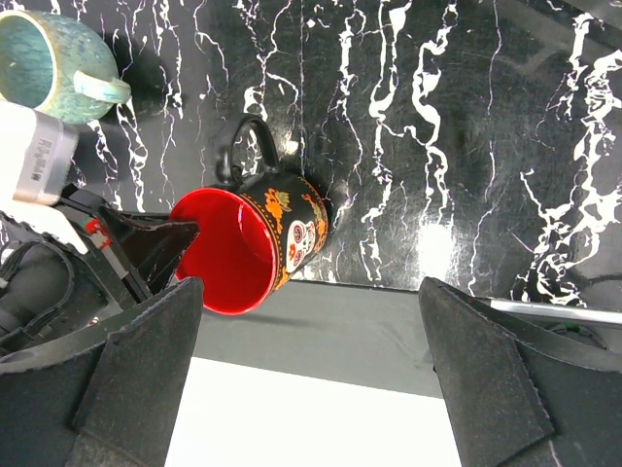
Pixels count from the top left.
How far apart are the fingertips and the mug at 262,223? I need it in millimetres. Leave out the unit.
137
